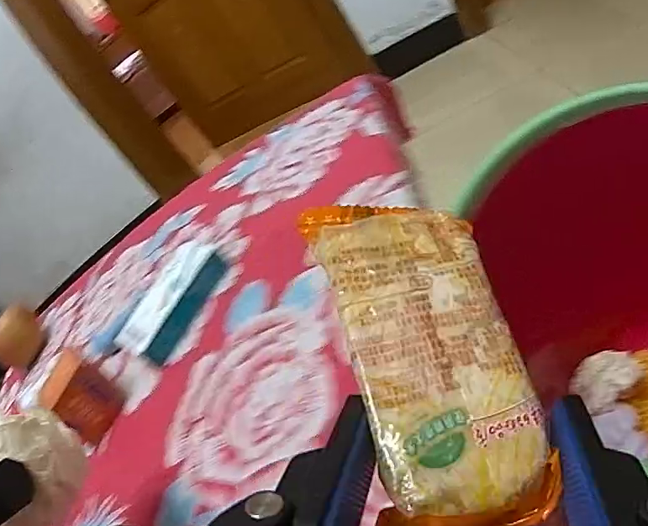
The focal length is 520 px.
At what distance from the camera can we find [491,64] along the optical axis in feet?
5.01

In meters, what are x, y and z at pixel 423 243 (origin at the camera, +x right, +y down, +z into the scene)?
(0.026, -0.005, 0.135)

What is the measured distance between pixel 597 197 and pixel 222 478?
0.928 ft

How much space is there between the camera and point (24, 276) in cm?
213.4

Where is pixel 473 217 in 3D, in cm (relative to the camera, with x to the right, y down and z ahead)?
(8.9, -2.8, 29.9)

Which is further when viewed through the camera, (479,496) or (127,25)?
(127,25)

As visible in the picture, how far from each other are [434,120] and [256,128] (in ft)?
3.39

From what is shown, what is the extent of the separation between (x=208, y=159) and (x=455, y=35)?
1.24m

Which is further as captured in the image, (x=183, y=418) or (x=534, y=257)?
(x=534, y=257)

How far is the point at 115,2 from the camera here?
1.92 meters

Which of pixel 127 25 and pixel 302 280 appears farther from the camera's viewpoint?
pixel 127 25

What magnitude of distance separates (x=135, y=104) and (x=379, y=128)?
6.124 ft

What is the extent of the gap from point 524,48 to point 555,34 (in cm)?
12.0

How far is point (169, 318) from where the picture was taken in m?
0.33

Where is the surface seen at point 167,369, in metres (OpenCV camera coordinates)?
(-0.104, 0.066, 0.319)

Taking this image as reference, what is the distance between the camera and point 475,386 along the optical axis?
10.7 cm

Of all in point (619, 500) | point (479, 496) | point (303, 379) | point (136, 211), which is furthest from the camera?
point (136, 211)

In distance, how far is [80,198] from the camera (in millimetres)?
1964

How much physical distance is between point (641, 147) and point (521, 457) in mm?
261

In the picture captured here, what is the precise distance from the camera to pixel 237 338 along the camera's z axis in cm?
29.5

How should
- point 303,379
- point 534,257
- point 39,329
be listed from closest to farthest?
point 303,379 < point 534,257 < point 39,329

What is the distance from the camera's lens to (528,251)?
323 millimetres

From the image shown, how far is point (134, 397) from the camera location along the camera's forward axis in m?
0.32
